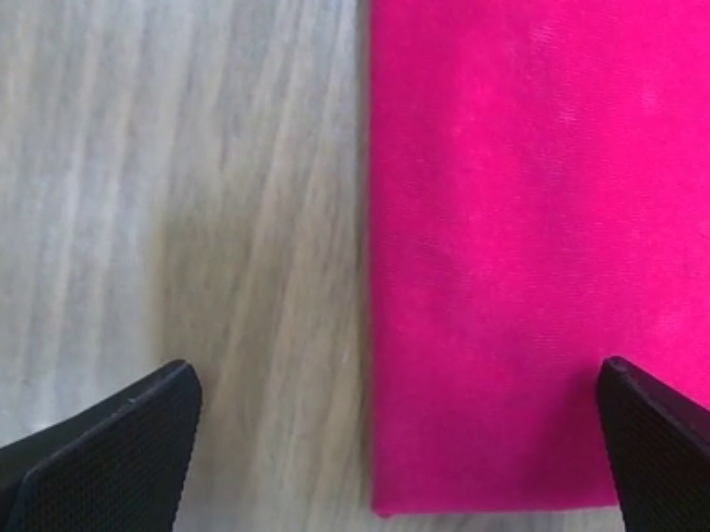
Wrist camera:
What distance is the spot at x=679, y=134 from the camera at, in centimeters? 15.2 centimeters, roughly.
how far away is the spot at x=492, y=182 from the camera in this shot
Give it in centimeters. Roughly 15.1 centimeters.
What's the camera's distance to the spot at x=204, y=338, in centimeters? Estimated at 15.6 centimeters.
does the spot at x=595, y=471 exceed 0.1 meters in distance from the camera yes
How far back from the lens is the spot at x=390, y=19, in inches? Roughly 5.8 inches from the viewpoint.
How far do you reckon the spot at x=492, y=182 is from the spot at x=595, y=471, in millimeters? Approximately 71 millimeters.
